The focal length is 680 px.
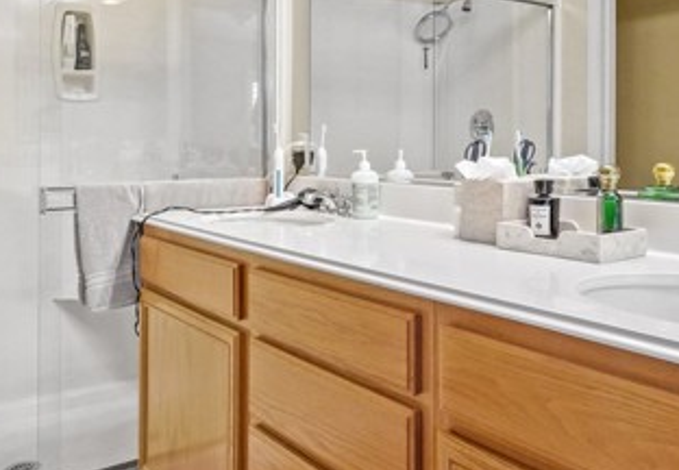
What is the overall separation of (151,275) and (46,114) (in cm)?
90

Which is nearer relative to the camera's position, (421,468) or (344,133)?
(421,468)

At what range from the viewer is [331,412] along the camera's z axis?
1196mm

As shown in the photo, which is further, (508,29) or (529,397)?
(508,29)

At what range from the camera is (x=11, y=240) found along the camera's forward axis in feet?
8.19

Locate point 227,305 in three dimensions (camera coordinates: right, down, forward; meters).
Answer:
(-0.24, 0.15, 1.49)

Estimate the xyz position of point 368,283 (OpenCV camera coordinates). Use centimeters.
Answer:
(5, 7, 110)

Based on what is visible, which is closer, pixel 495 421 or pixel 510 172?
pixel 495 421

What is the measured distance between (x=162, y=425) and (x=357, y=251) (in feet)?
2.98

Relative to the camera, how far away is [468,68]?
1.75 metres

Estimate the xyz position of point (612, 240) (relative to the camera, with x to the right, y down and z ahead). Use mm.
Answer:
(474, 5, 1210)

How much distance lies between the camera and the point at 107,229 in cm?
188

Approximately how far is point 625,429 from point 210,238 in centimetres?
99

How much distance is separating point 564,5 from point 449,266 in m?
0.71

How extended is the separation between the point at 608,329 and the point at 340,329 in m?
0.49

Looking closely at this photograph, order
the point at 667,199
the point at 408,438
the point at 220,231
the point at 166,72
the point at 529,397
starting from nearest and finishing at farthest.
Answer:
the point at 529,397 < the point at 408,438 < the point at 667,199 < the point at 220,231 < the point at 166,72

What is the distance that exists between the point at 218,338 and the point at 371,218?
0.57 meters

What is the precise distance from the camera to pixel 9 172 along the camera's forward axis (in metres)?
2.44

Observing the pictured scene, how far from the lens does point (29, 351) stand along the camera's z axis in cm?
255

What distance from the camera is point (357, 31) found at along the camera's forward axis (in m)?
2.06

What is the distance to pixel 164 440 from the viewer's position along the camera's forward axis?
186 centimetres

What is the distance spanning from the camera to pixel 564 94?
1.49 metres

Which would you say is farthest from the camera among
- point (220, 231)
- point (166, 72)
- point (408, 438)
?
point (166, 72)
